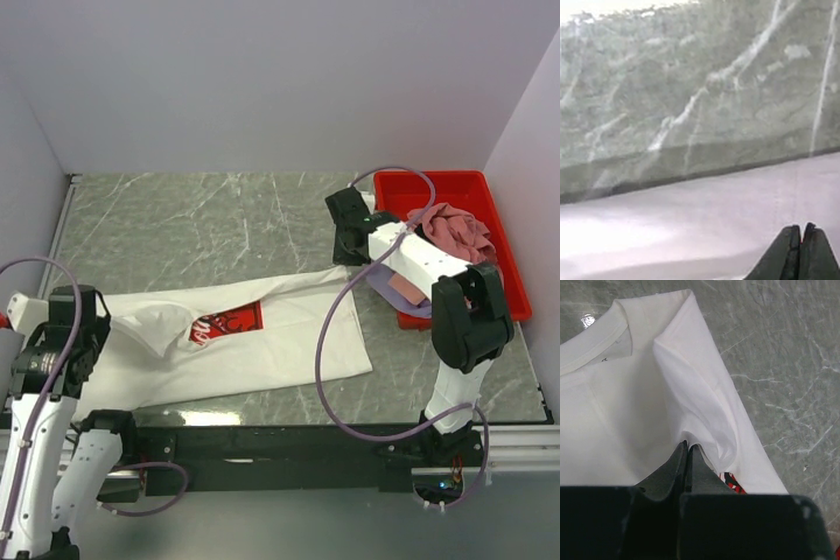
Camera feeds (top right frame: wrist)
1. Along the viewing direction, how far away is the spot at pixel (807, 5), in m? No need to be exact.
0.20 metres.
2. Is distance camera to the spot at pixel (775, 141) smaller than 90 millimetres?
Nope.
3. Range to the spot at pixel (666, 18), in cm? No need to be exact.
21 centimetres.
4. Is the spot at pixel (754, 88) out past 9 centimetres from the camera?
Yep.
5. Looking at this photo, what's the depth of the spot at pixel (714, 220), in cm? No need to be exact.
22 centimetres.
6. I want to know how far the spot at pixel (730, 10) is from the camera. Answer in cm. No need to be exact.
21 centimetres.
